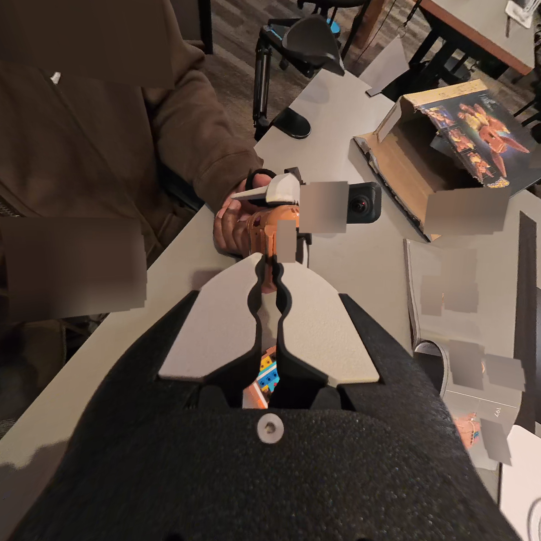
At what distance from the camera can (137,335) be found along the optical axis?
0.866ft

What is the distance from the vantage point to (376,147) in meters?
0.47

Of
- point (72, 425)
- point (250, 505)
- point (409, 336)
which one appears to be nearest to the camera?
point (250, 505)

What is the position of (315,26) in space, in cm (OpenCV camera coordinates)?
(7.7, -41.7, 38.9)

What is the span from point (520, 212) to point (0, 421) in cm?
102.8

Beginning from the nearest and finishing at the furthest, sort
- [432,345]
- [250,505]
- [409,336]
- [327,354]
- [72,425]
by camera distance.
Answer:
[250,505], [327,354], [72,425], [432,345], [409,336]

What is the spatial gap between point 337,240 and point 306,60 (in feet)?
1.02

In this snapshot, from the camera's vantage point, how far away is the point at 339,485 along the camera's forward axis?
1.67 inches

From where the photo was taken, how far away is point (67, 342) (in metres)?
0.34

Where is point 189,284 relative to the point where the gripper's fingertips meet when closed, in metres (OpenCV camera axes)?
(-0.105, 0.027, 0.152)

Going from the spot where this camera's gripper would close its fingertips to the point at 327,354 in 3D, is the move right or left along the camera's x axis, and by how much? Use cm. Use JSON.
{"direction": "right", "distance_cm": 1.8}

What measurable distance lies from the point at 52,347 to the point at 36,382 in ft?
0.19

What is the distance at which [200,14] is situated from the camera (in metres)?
0.51

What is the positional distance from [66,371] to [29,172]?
0.19 m

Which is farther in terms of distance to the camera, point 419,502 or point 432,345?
point 432,345

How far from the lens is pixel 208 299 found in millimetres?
91

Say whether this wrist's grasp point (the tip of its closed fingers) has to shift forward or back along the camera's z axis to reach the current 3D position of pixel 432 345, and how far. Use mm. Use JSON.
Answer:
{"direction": "forward", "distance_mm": 185}

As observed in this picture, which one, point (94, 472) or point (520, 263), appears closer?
point (94, 472)

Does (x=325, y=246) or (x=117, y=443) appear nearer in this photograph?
(x=117, y=443)

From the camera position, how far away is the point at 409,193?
1.473 ft

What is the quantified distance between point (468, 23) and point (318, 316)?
5.886 ft

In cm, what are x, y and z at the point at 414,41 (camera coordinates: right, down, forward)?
(158.0, -250.9, 248.8)

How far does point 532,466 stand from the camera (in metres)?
0.33

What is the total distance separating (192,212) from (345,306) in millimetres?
413

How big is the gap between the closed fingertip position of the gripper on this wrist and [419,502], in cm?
11.8

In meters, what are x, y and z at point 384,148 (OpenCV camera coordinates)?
(0.239, -0.256, 0.477)

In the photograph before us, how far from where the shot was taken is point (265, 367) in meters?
0.25
